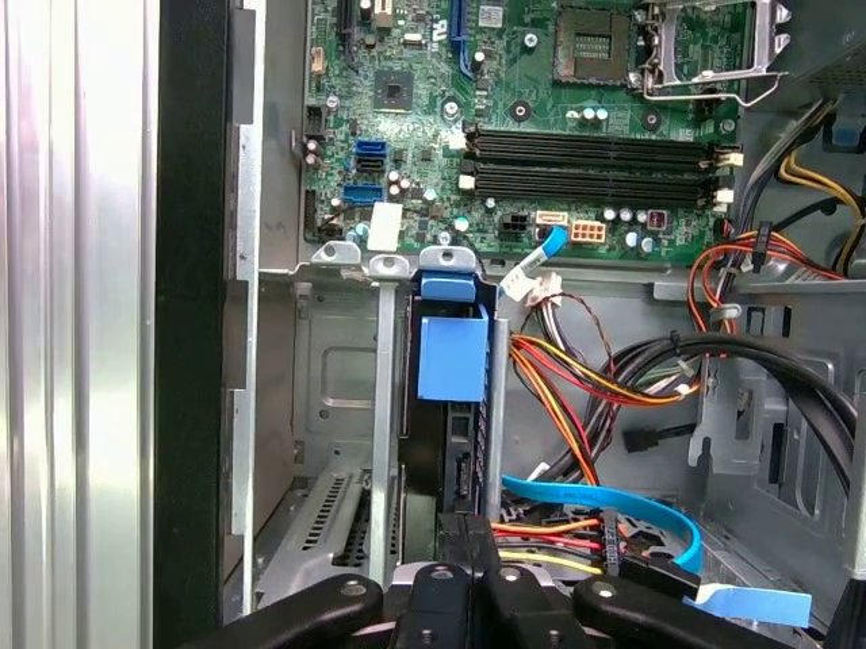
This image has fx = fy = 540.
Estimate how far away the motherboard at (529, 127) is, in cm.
30.2
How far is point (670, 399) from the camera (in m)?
0.262
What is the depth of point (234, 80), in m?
0.148
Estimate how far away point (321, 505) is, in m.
0.263
